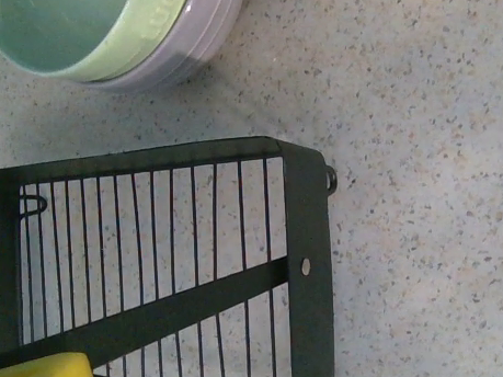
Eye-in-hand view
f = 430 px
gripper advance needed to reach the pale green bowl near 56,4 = 23.1 cm.
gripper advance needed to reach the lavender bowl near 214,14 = 18.5 cm.
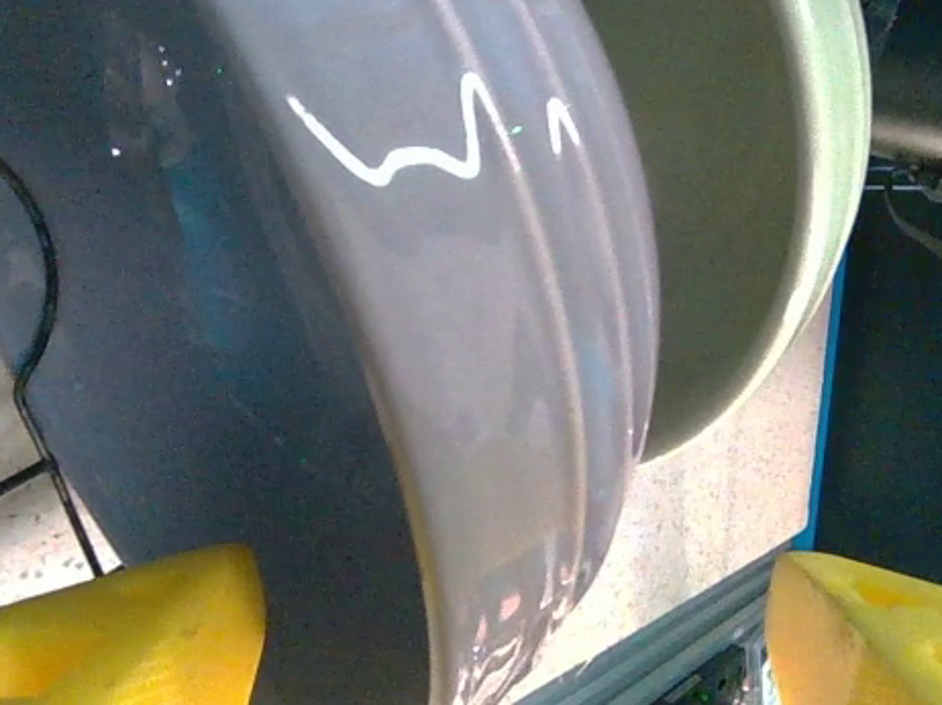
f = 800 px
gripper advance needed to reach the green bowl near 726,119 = 5.5 cm.
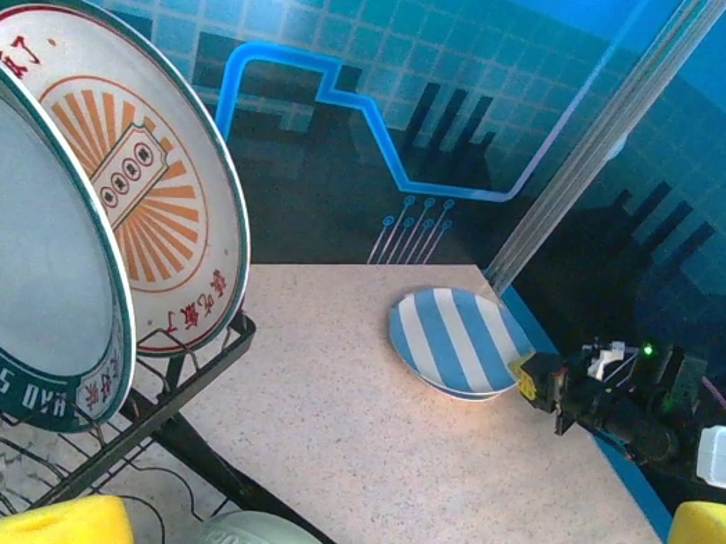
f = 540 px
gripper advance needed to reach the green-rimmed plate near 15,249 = 17.6 cm.
